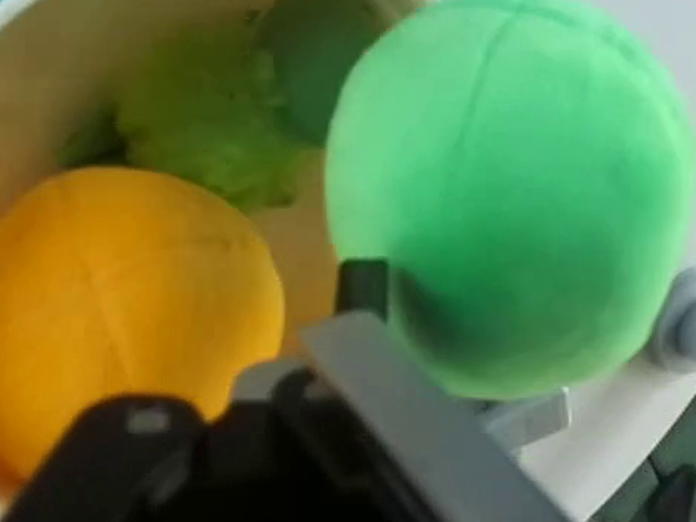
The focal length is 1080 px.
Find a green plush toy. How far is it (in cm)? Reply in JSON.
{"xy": [513, 136], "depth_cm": 15.4}
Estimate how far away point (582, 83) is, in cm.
15.5
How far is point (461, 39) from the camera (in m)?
0.16
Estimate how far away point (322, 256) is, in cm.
23.4
